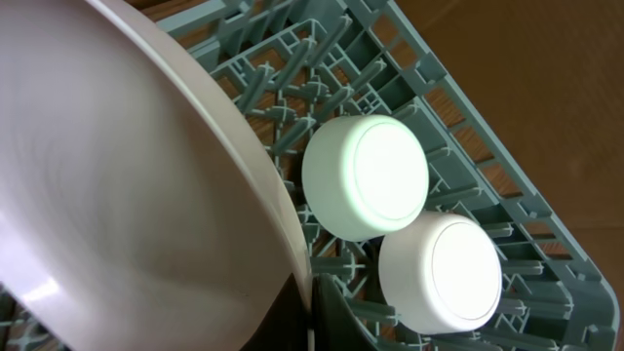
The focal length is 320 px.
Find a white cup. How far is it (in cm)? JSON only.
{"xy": [365, 175], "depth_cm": 24.8}
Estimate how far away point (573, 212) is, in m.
0.461
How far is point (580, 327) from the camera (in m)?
0.350
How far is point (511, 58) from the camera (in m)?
0.404
